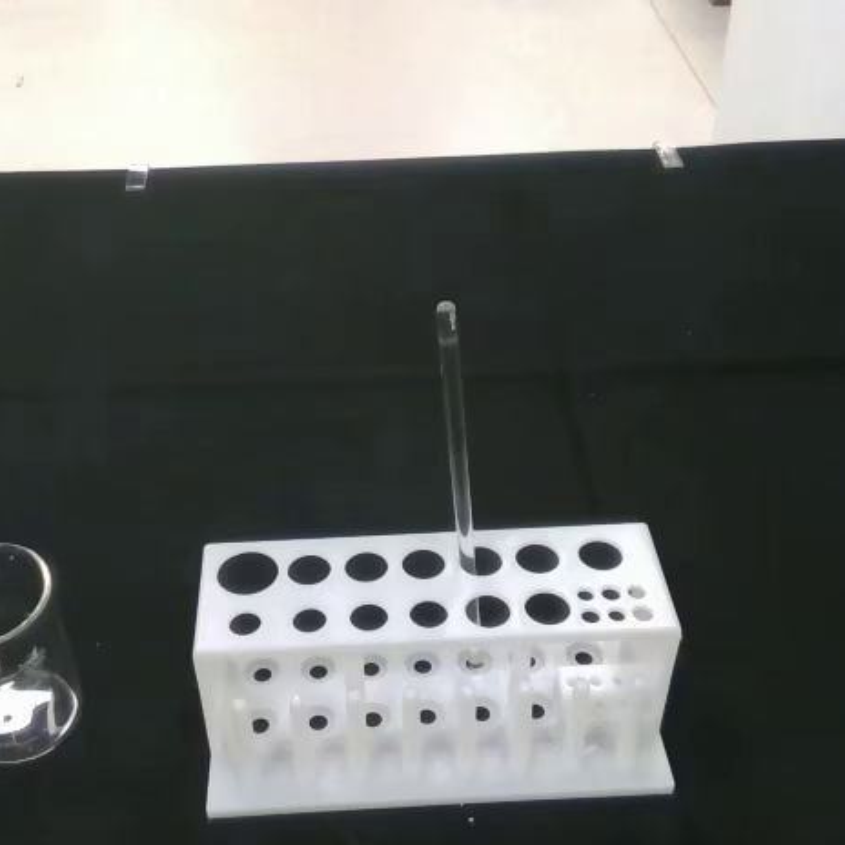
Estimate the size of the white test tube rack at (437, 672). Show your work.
Physical size ≈ 22.8 cm
Edges: (196, 682), (676, 654)
Apparent size = √((676 - 196)² + (682 - 654)²) = 481 px
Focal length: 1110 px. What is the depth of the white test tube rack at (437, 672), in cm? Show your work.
Depth = focal length × physical size / apparent size = 1110 × 22.8 / 481 = 52.6 cm
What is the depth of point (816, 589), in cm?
65.6
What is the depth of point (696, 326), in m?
0.856
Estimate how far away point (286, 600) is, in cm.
53.6
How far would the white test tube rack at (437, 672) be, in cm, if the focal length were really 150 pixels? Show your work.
Depth = focal length × physical size / apparent size = 150 × 22.8 / 481 = 7.1 cm
